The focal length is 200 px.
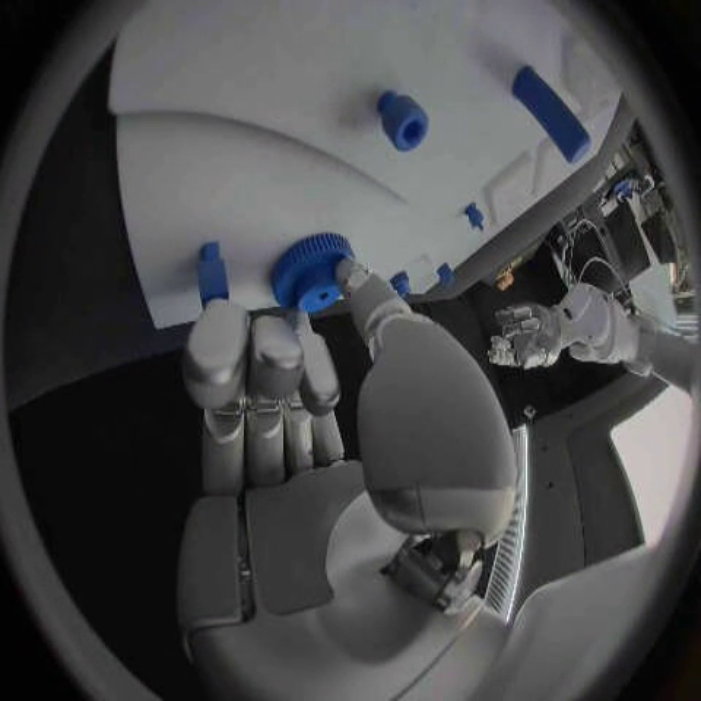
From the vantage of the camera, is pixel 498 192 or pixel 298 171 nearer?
pixel 298 171

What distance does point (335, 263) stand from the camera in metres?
0.12

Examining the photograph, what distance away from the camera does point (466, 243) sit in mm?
223

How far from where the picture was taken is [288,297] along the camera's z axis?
0.435 ft

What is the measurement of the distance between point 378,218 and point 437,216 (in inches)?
2.53

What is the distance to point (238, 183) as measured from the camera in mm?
60

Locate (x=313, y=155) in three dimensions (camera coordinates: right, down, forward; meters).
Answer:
(-0.013, -0.064, 0.065)

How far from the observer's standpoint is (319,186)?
3.15 inches

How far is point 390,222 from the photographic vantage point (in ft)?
0.42

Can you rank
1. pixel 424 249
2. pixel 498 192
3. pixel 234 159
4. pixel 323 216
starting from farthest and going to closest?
pixel 424 249, pixel 498 192, pixel 323 216, pixel 234 159

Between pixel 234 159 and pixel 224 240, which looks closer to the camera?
pixel 234 159

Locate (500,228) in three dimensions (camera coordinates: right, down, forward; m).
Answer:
(0.234, -0.147, 0.221)

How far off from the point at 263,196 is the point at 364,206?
0.194 feet

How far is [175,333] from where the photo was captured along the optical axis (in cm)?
11.8

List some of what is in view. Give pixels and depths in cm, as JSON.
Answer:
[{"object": "gear", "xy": [308, 270], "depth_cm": 12.1}]

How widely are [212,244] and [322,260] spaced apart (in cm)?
6.5

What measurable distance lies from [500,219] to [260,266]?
28.0cm

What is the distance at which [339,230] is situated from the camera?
0.11 meters
